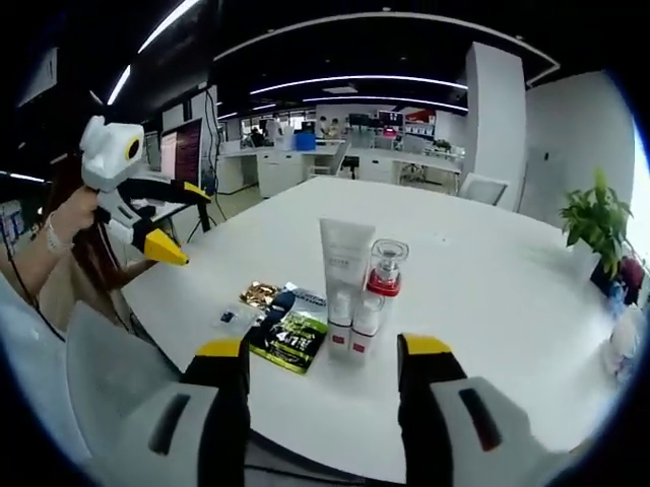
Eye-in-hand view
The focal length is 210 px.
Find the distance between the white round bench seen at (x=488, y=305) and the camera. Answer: 32.2 centimeters.
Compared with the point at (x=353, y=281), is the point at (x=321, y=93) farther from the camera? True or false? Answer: True.
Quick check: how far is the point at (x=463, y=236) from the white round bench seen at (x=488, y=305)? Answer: 31.8 centimeters.
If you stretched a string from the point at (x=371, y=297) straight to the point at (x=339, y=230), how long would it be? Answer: 7.8 centimeters.
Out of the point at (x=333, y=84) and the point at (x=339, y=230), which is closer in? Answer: The point at (x=339, y=230).
